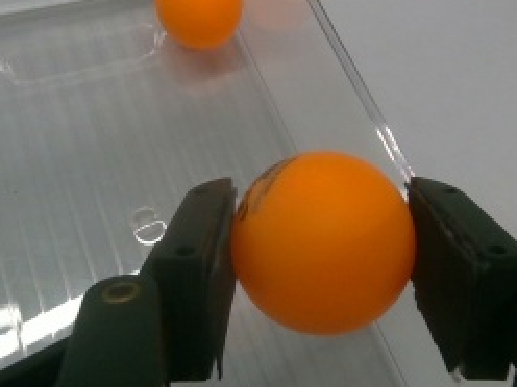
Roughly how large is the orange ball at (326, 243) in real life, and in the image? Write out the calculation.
Real span ≈ 3.5 cm
Edge pixels: (253, 298), (397, 191)
Apparent span = √((397 − 253)² + (298 − 191)²) = 179 px
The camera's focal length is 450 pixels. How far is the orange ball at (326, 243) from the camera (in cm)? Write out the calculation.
Depth = focal length × real span / apparent span = 450 × 3.5 / 179 = 8.8 cm
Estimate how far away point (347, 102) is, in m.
0.24
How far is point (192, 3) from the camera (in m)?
0.20
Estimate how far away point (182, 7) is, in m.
0.20
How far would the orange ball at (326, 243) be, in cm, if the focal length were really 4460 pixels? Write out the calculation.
Depth = focal length × real span / apparent span = 4460 × 3.5 / 179 = 87.2 cm
